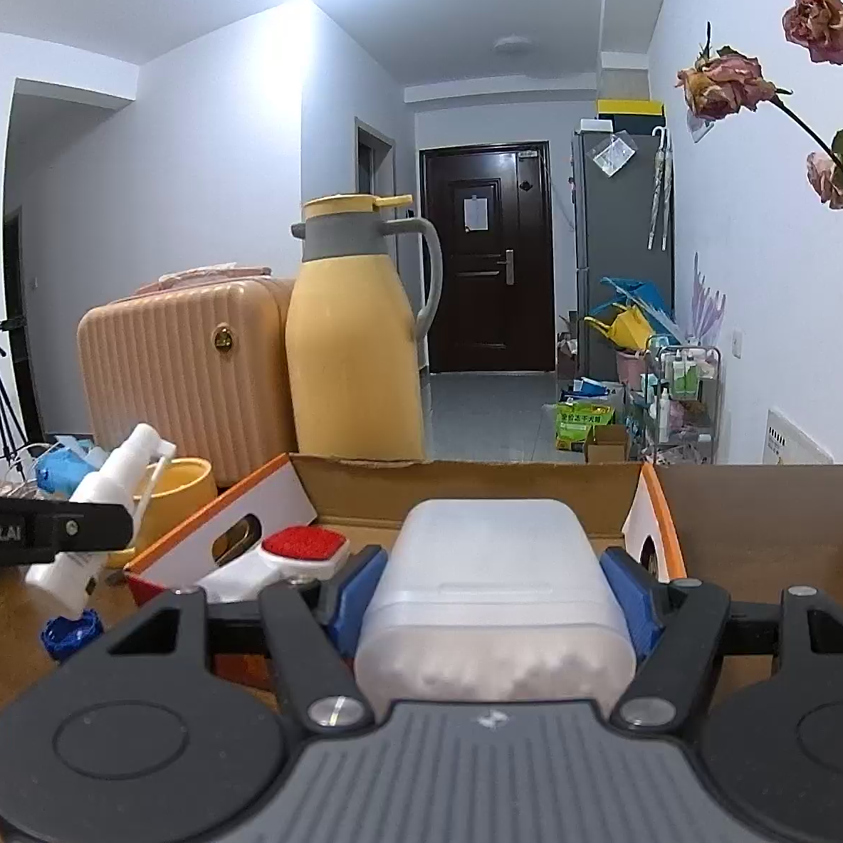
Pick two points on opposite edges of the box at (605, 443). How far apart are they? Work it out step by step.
True size ≈ 19.0 cm
Edges: (584, 443), (629, 443)
Apparent size = 629 - 584 = 45 px
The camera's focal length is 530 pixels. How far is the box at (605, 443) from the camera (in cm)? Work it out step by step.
Depth = focal length · true size / apparent size = 530 · 19.0 / 45 = 223.8 cm
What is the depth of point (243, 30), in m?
2.189
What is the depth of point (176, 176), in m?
2.504
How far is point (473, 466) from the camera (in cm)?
44.3
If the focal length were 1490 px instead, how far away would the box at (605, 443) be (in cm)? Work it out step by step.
Depth = focal length · true size / apparent size = 1490 · 19.0 / 45 = 629.1 cm
